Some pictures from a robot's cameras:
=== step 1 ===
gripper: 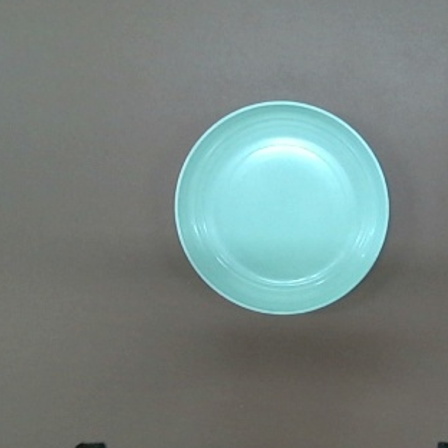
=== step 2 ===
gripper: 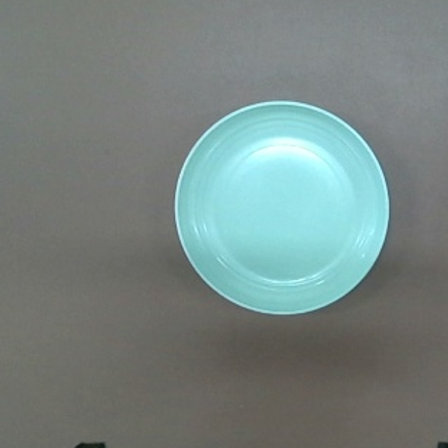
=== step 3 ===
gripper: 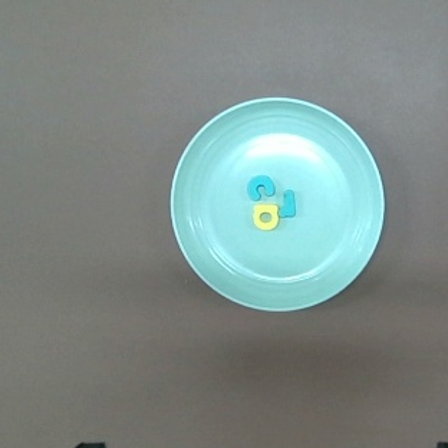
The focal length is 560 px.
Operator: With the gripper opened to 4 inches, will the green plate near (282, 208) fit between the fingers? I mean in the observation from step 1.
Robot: no
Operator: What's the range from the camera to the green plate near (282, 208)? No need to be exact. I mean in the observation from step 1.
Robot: I'd say 21 inches.
